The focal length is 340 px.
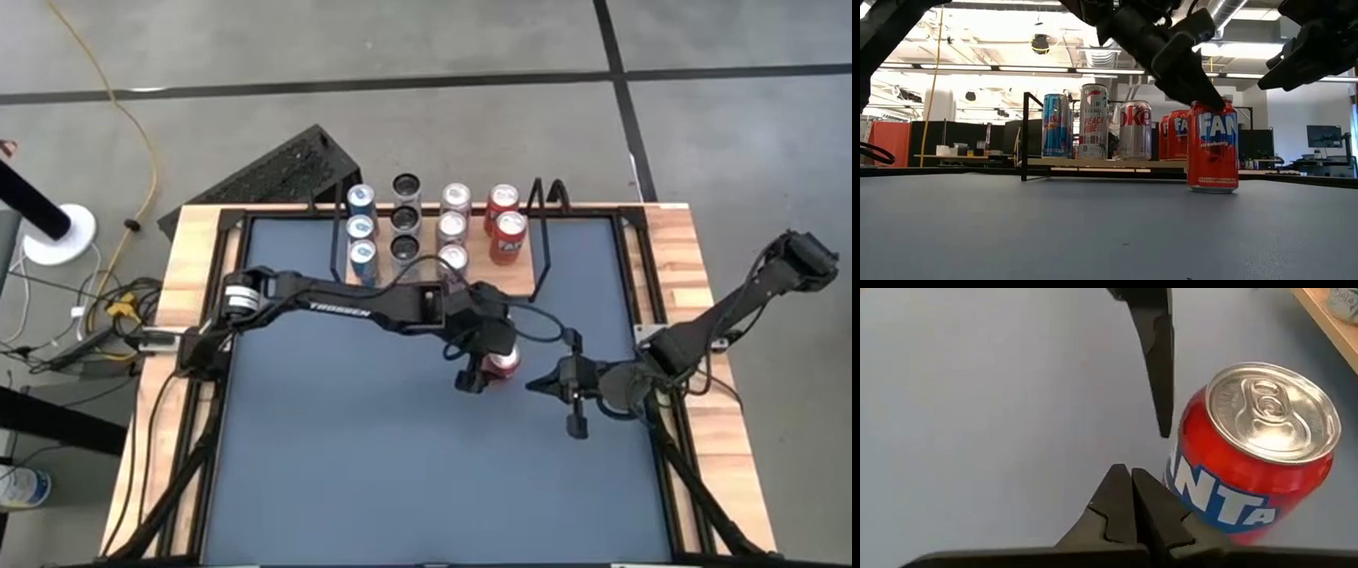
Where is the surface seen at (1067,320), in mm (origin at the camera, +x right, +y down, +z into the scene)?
(-48, -121, 386)

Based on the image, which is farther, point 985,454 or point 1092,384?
point 1092,384

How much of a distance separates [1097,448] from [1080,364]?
10.4 cm

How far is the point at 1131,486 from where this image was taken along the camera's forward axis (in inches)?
3.52

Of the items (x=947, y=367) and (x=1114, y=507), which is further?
(x=947, y=367)

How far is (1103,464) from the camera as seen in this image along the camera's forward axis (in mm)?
271

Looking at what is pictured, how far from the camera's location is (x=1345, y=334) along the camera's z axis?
30.9cm

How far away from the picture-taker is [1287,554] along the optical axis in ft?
0.12

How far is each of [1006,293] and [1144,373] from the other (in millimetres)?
213

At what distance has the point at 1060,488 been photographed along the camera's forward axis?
0.841 feet

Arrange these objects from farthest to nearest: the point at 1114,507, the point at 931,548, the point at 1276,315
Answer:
the point at 1276,315 > the point at 931,548 > the point at 1114,507

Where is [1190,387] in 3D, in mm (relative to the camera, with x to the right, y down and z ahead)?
(77, -38, 327)

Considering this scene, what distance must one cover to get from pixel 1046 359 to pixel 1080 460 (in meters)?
0.13

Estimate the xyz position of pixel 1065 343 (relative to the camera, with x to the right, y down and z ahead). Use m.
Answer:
(-0.047, -0.090, 0.362)

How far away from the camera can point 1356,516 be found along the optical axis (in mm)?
249

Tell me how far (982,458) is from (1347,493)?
0.923 feet

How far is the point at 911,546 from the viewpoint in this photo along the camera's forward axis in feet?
0.74

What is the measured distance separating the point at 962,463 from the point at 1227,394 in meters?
0.21

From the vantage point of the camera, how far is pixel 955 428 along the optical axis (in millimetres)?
288

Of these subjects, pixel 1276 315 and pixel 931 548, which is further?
pixel 1276 315

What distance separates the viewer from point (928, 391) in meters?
0.31

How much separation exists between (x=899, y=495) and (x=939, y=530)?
46mm

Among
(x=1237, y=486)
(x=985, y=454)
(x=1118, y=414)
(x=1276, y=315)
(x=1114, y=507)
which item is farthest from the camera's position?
(x=1276, y=315)
